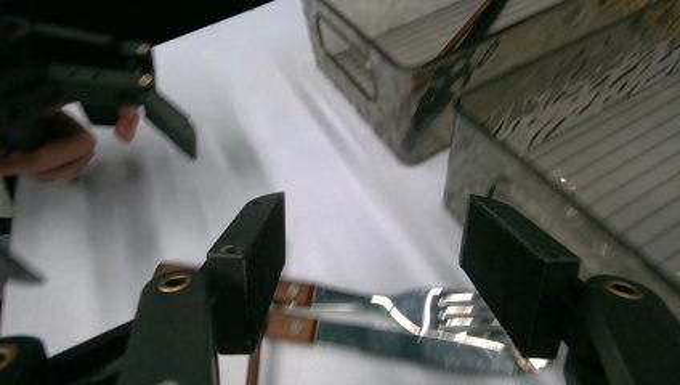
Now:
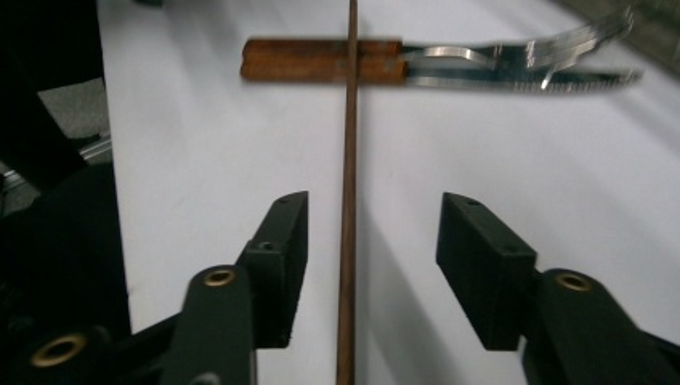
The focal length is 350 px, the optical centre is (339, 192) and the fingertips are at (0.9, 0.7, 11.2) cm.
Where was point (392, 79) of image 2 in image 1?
[300, 339]
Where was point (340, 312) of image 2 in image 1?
out of view
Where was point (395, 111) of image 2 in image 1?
[304, 377]
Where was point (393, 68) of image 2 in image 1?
[302, 325]
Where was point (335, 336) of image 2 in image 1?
out of view
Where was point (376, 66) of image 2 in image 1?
[284, 322]
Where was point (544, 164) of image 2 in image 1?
out of view
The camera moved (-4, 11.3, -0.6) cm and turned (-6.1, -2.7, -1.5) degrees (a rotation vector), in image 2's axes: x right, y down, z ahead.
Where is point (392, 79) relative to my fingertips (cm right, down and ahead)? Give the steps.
In image 1: (300, 339)
Lens distortion: small
Corrected for the turn = (300, 339) rotated by (6.1, 2.7, 1.5) degrees = (315, 296)
Disparity in y = 296 - 79 = 217 px
Pixels from centre = 296 - 192 = 104 px
Depth = (focal length * move down - pixels from centre * move ahead) / disparity = (350 * 11.3 - 104 * (-0.6)) / 217 = (3955 - (-62.4)) / 217 = 4017.4 / 217 = 18.5 cm
Right of the camera = (x - centre x) * depth / focal length = (392 - 339) * 18.5 / 350 = 2.8 cm
Down from the camera = (y - centre y) * depth / focal length = (79 - 192) * 18.5 / 350 = -6.0 cm
Offset = (right, down, depth) - fingertips = (2.8, -6.0, 18.5) - (0.9, 0.7, 11.2) = (1.9, -6.7, 7.3) cm
Would the fingertips close on that exact spot? no
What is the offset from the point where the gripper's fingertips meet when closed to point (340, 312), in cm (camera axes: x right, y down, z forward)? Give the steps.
In image 1: out of view, so can't triangulate
Depth by eye: about 12.7 cm
Right of the camera = (x - centre x) * depth / focal length = (340 - 339) * 12.7 / 350 = 0.0 cm
Down from the camera = (y - centre y) * depth / focal length = (312 - 192) * 12.7 / 350 = 4.4 cm
Offset = (right, down, depth) - fingertips = (0.0, 4.4, 12.7) - (0.9, 0.7, 11.2) = (-0.9, 3.7, 1.5) cm
Would the fingertips close on that exact spot? no
